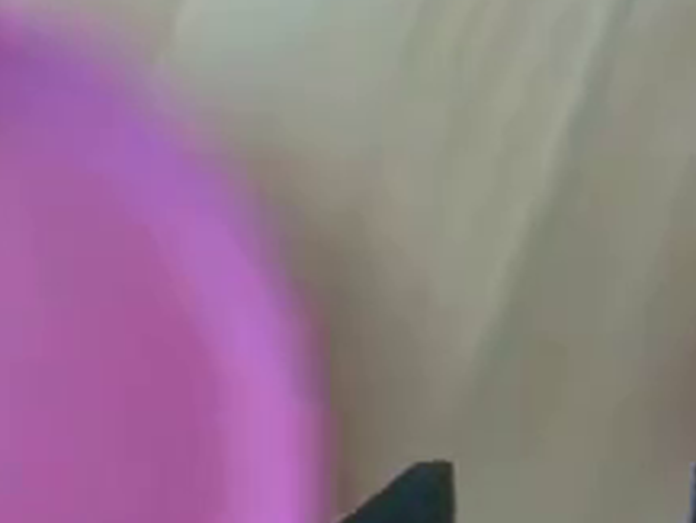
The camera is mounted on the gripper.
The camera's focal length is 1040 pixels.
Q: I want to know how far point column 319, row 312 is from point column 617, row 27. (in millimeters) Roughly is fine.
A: 148mm
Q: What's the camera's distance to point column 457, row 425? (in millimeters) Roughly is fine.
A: 365mm
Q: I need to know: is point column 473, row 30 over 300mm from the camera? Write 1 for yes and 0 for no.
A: 1
